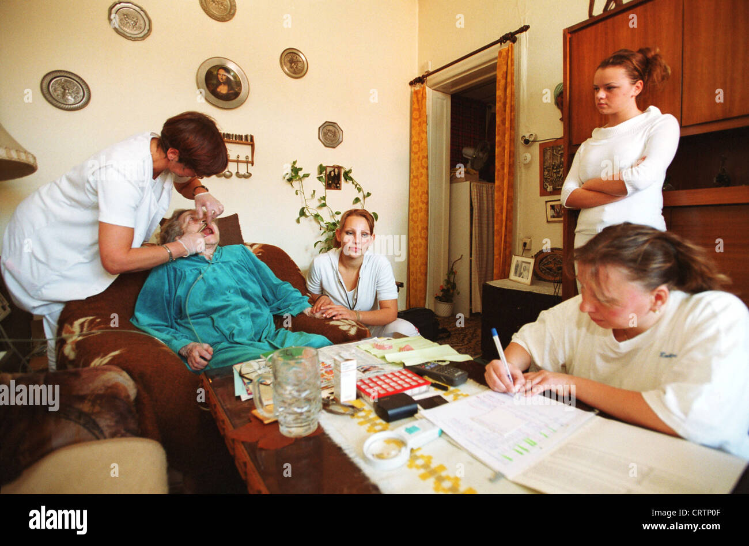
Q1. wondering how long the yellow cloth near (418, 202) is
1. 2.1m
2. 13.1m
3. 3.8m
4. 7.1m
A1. 1.

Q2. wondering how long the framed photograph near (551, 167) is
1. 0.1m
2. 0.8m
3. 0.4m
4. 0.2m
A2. 3.

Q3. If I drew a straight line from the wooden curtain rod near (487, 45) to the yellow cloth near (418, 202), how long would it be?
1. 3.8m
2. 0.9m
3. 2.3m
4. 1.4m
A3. 4.

